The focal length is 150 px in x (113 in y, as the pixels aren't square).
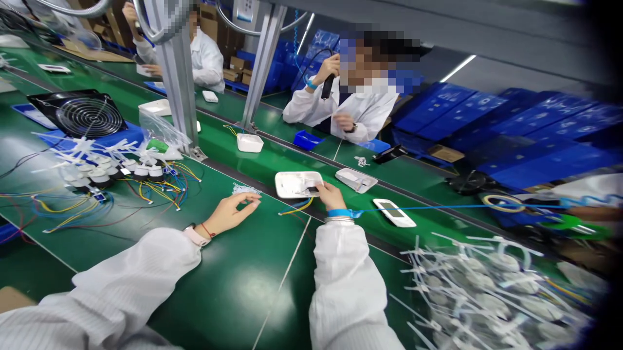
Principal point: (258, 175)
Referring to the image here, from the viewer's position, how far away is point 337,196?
0.366 metres

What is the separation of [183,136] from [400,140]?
19.161 ft

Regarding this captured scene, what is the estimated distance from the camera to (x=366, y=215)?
1.594 ft

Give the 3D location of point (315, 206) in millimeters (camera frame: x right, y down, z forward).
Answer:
(159, 117, 425)

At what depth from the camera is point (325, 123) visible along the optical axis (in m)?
0.879

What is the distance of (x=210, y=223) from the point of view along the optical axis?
0.918 feet

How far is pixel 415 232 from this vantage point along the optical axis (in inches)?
18.13

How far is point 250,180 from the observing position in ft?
1.561

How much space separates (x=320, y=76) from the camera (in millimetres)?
639

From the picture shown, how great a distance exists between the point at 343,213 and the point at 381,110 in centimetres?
77.6

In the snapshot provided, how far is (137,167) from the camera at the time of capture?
0.366 meters

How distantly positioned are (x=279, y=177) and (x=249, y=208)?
0.166 m

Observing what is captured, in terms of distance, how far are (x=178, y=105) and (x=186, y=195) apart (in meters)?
0.278

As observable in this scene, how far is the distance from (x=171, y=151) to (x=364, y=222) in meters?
0.651

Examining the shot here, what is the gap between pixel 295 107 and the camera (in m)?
0.763

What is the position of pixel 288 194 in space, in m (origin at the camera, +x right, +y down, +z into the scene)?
(0.079, 0.070, 0.406)

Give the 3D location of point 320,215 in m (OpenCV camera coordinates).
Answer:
(0.170, 0.151, 0.419)

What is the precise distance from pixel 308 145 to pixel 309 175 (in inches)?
11.61
